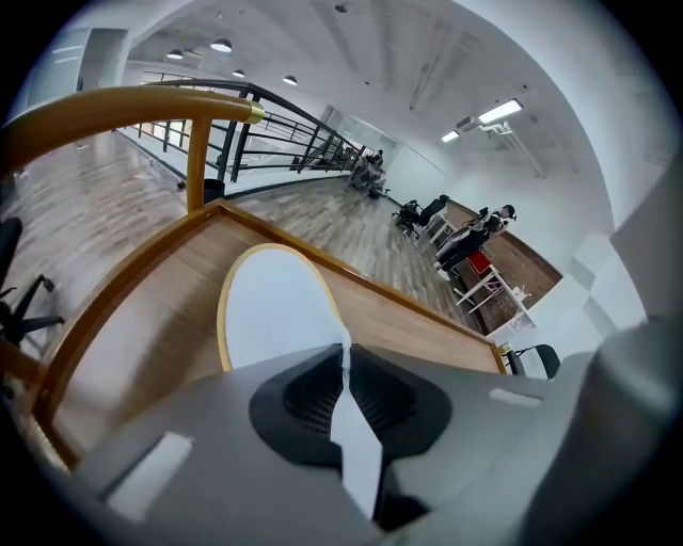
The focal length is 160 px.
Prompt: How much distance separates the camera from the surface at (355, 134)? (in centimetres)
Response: 509.7 centimetres

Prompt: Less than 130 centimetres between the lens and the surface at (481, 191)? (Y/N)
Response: N

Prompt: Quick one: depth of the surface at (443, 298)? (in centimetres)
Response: 201.6 centimetres

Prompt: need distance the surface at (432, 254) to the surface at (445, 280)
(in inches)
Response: 37.7 inches

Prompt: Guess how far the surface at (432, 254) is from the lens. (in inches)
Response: 130.3 inches

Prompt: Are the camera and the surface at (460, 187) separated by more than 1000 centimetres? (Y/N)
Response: N

